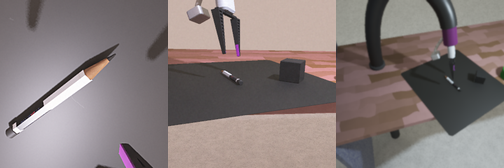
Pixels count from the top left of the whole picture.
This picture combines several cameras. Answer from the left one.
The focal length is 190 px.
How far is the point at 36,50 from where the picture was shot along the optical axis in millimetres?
140

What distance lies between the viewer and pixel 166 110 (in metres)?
0.16

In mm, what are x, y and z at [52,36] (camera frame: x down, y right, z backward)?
(-35, -23, -133)

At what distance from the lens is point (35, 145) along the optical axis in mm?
195

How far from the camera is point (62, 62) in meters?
0.14

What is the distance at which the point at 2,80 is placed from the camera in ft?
0.51

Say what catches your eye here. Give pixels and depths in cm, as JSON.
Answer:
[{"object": "pencil", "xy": [57, 97], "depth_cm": 14.8}]

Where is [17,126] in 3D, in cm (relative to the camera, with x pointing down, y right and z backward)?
(4.0, -6.4, -16.9)

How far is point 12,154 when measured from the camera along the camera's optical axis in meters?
0.21

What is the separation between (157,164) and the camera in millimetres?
191

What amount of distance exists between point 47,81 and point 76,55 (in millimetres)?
34

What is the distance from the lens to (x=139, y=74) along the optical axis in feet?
0.48
